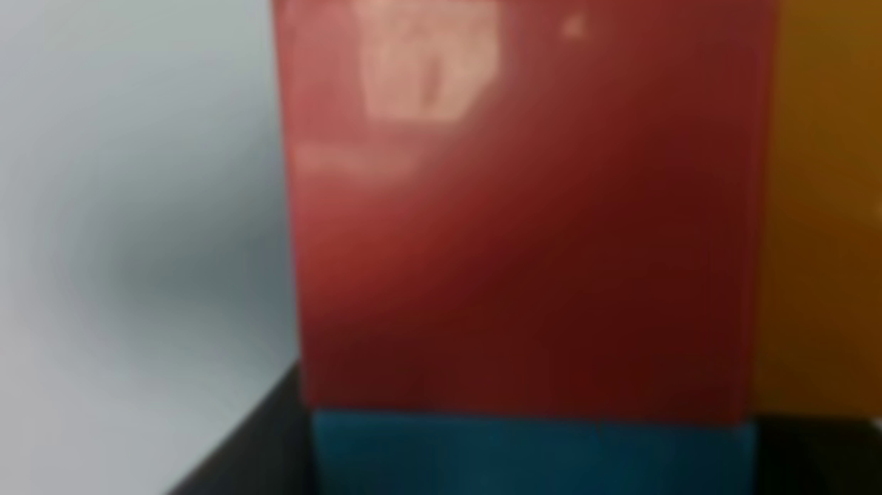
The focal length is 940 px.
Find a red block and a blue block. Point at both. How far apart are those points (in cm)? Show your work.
Red block: at (525, 216), depth: about 8.1 cm
Blue block: at (532, 458), depth: about 8.8 cm
Gap across the image: about 2.3 cm
Depth gap = 8.8 - 8.1 = 0.7 cm
Total distance = sqrt(gap across the image^2 + depth gap^2) = sqrt(2.3^2 + 0.7^2) = 2.4 cm
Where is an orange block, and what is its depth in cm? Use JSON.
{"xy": [864, 173], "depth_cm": 8.0}
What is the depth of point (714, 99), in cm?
7.6
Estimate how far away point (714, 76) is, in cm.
7.5
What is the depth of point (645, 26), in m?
0.074
